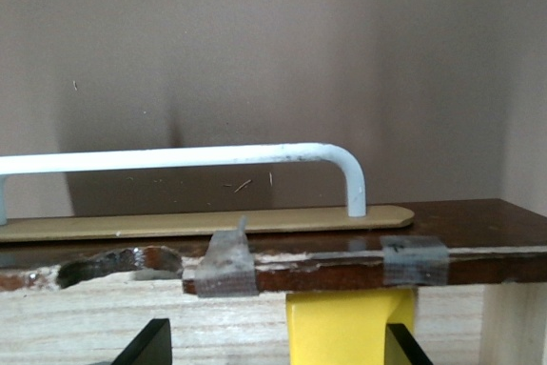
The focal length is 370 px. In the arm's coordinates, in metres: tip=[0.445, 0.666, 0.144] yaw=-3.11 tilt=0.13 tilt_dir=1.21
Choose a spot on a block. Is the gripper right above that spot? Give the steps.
Block: at (342, 347)
Where the gripper would land: (282, 330)
Gap right in the picture ≈ 0.026 m
Gap up in the picture ≈ 0.001 m
Picture right, in the arm's axes = (cos(yaw), sin(yaw)) = (cos(-3.11), sin(-3.11)) = (-1.000, -0.032)
Picture up, in the arm's axes = (-sin(yaw), cos(yaw)) = (0.032, -1.000)
Move = gap right × picture right + gap up × picture up = 0.026 × (-1.000, -0.032) + 0.001 × (0.032, -1.000) = (-0.026, -0.002) m
Target = tip + move = (0.445, 0.666) + (-0.026, -0.002) = (0.419, 0.664) m
Length of the move = √((-0.026)² + (-0.002)²) = 0.026 m
Lined up (within 0.02 m)? 0.026 ≥ 0.02, so no
